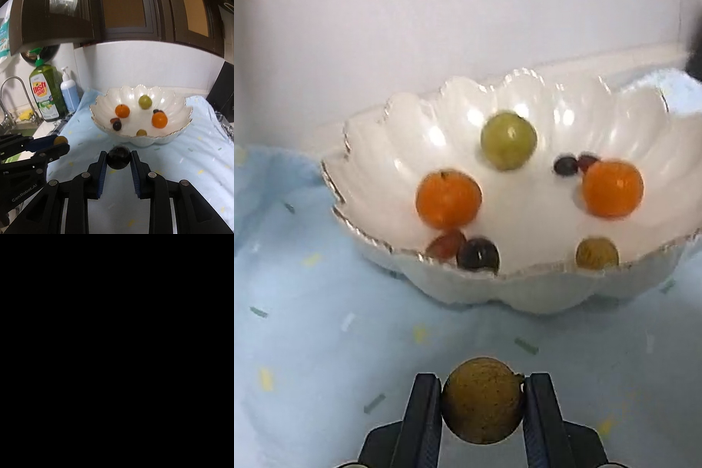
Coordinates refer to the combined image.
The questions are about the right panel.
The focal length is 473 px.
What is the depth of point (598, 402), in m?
0.23
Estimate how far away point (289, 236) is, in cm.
35.2
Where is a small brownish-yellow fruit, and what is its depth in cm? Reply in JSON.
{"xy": [483, 399], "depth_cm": 11.2}
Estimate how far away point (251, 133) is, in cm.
34.8
